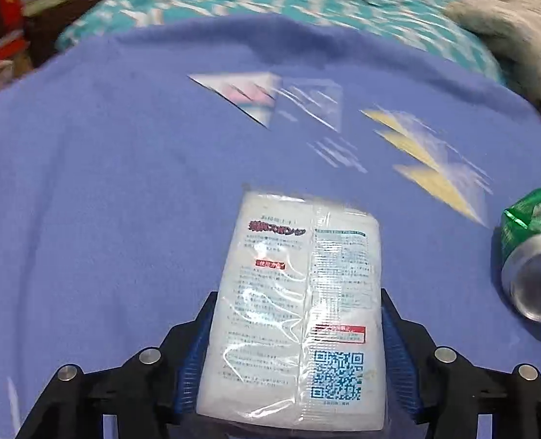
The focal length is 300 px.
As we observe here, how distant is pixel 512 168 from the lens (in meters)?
0.244

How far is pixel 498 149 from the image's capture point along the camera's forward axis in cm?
26.1

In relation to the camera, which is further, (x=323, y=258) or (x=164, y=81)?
(x=164, y=81)

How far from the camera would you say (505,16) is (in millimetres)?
378

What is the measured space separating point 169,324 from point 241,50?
0.287m

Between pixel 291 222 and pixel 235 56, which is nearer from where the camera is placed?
pixel 291 222

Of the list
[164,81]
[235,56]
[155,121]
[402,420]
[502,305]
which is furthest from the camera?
[235,56]

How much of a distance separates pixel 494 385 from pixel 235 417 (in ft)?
0.240

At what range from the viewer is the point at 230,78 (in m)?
0.265

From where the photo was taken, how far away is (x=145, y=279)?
0.137 meters

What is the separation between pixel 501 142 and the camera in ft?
0.898

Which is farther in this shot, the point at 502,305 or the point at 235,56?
the point at 235,56

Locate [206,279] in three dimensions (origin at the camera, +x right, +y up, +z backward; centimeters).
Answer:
(-3.2, -2.9, -14.1)

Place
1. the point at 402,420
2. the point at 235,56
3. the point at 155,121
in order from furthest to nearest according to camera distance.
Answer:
the point at 235,56 → the point at 155,121 → the point at 402,420

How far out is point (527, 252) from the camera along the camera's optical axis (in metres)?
0.124

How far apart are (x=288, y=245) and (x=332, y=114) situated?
0.177 meters

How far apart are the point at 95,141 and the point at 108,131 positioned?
1.3cm

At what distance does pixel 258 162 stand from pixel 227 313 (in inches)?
4.86

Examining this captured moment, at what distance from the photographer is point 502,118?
318 mm

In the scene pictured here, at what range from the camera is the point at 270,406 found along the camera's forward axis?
0.237 ft

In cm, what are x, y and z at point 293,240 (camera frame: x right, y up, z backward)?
(0.9, -0.8, -11.3)

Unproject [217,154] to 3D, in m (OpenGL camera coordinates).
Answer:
(-0.036, 0.044, -0.196)

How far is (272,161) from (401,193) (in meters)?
0.093
